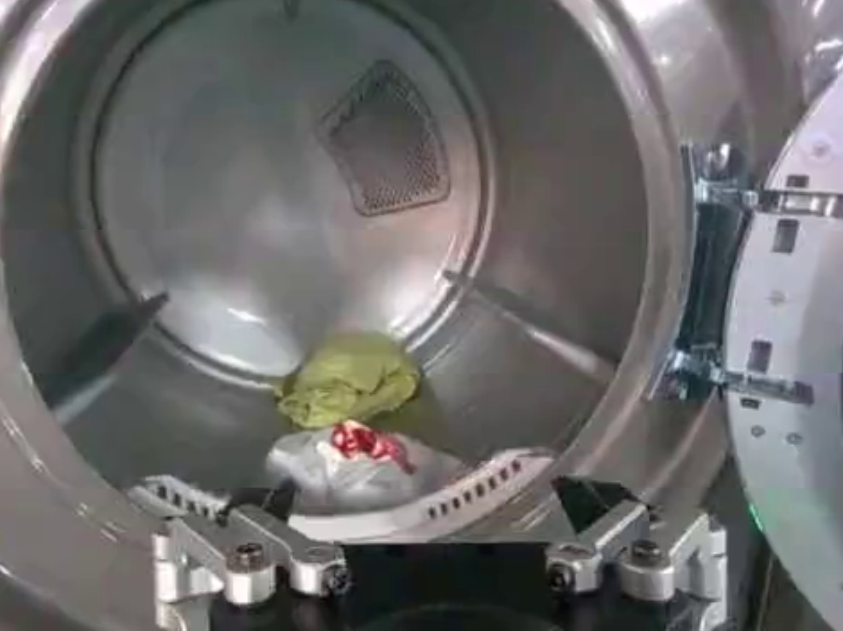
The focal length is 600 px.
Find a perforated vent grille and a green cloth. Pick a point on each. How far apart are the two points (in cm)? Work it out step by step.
Perforated vent grille: at (381, 133), depth ≈ 12.1 cm
Green cloth: at (357, 380), depth ≈ 11.1 cm
Gap across the image ≈ 4.9 cm
Depth gap = 12.1 - 11.1 = 1.0 cm
Total distance = sqrt(gap across the image^2 + depth gap^2) = sqrt(4.9^2 + 1.0^2) = 5.0 cm
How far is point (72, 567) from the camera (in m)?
0.047
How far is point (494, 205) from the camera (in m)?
0.115
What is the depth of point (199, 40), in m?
0.114
